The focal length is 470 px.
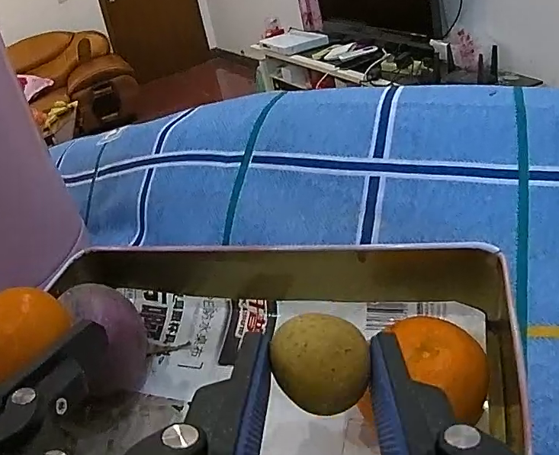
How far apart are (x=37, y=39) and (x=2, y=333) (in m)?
3.94

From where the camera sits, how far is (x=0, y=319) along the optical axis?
0.431ft

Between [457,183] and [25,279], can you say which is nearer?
[457,183]

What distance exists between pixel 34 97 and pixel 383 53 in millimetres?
2462

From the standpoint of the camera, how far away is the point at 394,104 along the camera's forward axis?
0.26 meters

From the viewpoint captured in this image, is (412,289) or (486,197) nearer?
(412,289)

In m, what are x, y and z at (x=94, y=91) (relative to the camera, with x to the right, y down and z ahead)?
(-1.230, -0.890, 2.839)

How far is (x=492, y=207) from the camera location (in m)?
0.21

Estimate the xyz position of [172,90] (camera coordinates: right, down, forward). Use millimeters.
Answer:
(-887, -1116, 3668)

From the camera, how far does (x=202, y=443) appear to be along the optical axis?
3.00 inches

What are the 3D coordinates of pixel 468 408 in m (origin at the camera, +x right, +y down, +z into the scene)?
(0.059, 0.058, 0.132)

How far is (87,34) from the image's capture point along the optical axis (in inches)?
130.74

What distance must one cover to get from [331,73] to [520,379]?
67.29 inches

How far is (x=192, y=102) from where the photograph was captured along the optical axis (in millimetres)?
3286

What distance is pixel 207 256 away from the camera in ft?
0.67

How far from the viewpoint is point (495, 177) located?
214mm

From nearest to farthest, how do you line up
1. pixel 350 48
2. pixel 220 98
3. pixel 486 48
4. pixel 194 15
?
pixel 486 48 < pixel 350 48 < pixel 220 98 < pixel 194 15

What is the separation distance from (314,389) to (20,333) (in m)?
0.09

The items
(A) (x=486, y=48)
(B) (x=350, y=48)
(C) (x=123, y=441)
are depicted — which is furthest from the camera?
(B) (x=350, y=48)

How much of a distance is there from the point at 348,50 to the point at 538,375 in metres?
1.83

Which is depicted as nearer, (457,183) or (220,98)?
(457,183)

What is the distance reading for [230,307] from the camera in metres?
0.22

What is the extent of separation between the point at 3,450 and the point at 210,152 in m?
0.23
